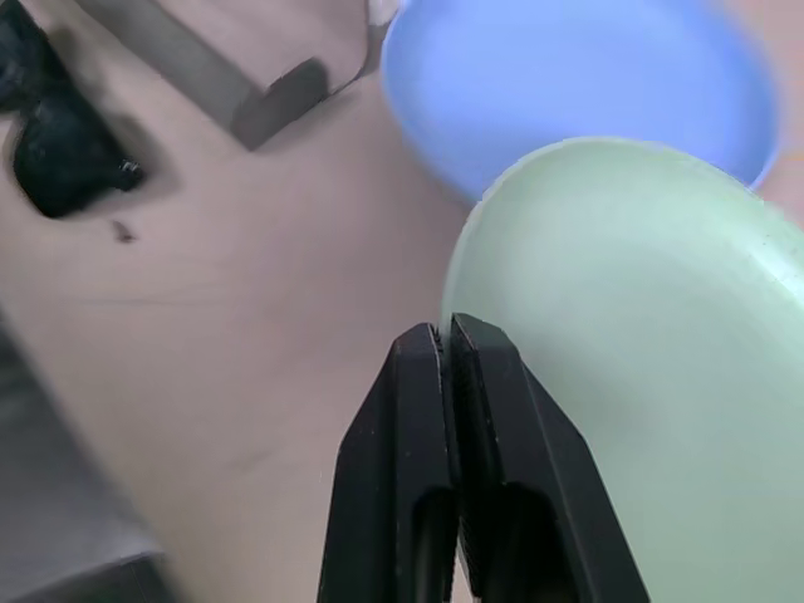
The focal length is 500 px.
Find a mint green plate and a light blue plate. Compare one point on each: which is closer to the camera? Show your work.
Mint green plate: pixel (643, 282), depth: about 15.6 cm
Light blue plate: pixel (493, 81), depth: about 25.6 cm
Compare the depths: 15.6 < 25.6
Answer: mint green plate
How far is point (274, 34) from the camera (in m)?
0.277
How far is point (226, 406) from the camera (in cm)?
19.3
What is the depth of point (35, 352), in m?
0.202
